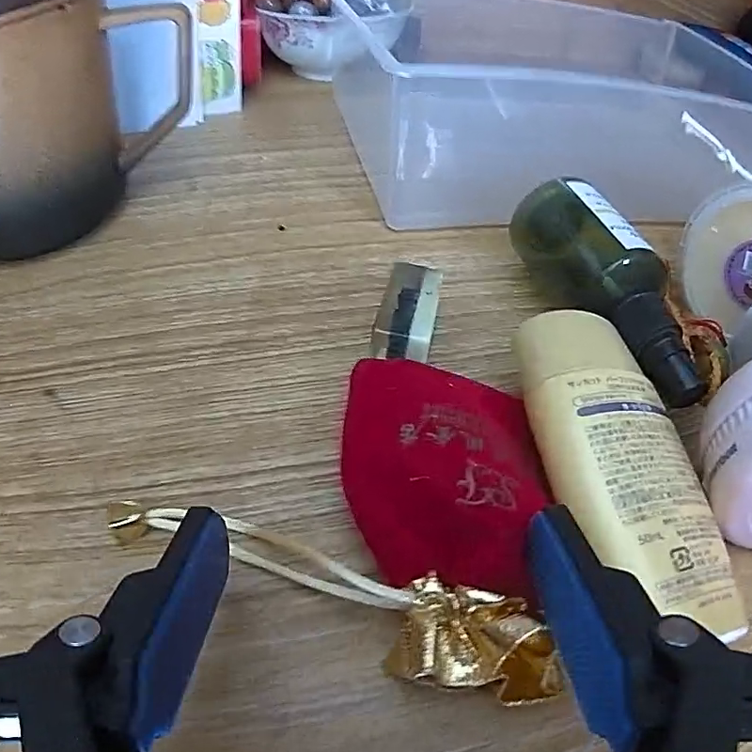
Prompt: How far is it from the dark green bottle at (569, 235) over to the cream tube at (616, 460) (m)? Reply in plain English.
Response: My estimate is 0.093 m.

Prompt: Please check if the red velvet pouch at (444, 485)'s width goes beyond 0.02 m. Answer yes or no.
Response: yes

Prompt: hey which is further back, the dark green bottle at (569, 235) or the cream tube at (616, 460)
Reply in plain English.
Response: I think the dark green bottle.

